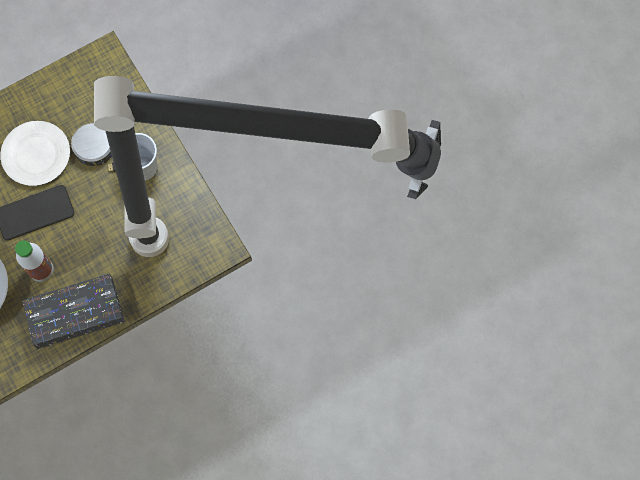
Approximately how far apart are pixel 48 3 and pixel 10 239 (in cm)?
133.5

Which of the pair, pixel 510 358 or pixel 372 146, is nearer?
pixel 372 146

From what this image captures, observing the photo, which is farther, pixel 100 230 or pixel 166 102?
pixel 100 230

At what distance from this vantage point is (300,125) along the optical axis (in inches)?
69.91

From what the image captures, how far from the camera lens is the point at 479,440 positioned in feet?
10.259

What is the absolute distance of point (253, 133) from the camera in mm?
1777

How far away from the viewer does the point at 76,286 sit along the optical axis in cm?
231.7

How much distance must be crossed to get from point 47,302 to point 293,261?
1068 millimetres

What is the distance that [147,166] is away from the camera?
233.1 cm

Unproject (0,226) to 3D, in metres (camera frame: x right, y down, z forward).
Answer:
(-0.638, -0.027, 2.383)

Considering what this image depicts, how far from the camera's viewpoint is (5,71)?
3442 mm

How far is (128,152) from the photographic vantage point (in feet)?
6.174

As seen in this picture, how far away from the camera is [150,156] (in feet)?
7.946

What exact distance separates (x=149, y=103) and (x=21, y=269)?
759 mm

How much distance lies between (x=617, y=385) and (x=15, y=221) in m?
1.657

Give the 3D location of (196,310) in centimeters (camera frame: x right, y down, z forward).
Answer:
(-33.4, 19.1, 323.2)

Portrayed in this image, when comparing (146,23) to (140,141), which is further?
(146,23)
